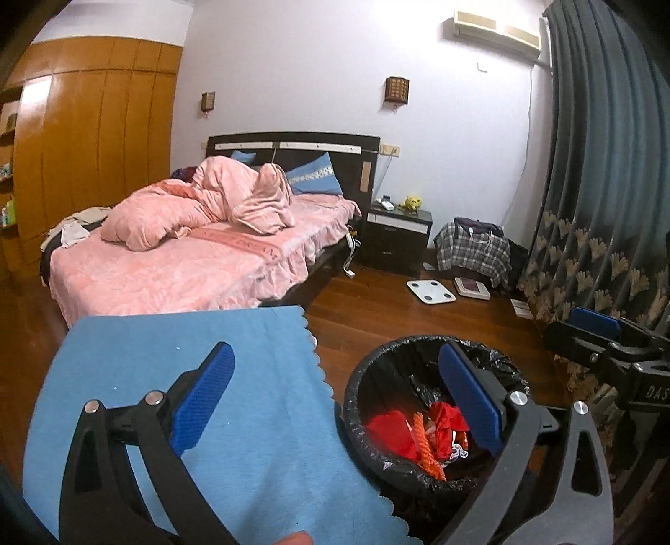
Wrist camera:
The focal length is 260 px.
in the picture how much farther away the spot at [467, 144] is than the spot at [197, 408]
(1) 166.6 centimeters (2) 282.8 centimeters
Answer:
1
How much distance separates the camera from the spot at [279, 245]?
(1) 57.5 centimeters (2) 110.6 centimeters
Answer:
2
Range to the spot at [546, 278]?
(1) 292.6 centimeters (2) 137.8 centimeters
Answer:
2
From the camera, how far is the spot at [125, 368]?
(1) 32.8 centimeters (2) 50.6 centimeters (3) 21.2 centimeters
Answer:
1
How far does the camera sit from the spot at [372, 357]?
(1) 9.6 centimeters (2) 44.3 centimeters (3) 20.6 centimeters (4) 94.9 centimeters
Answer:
2
